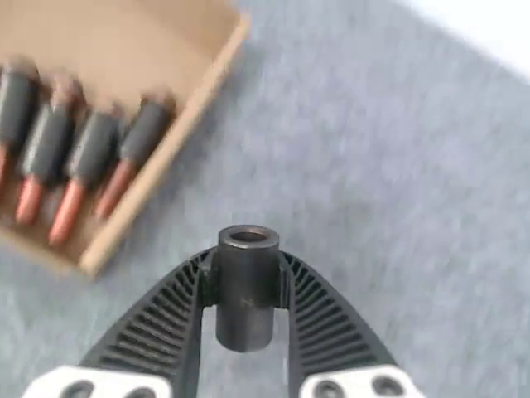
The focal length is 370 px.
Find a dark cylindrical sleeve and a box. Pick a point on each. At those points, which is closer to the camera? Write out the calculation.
Dark cylindrical sleeve: at (246, 283), depth ≈ 10.9 cm
Box: at (170, 141), depth ≈ 18.0 cm
Compare the depths: 10.9 < 18.0
Closer: dark cylindrical sleeve
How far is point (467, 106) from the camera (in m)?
0.33
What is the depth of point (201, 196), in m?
0.21
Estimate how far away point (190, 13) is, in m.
0.22
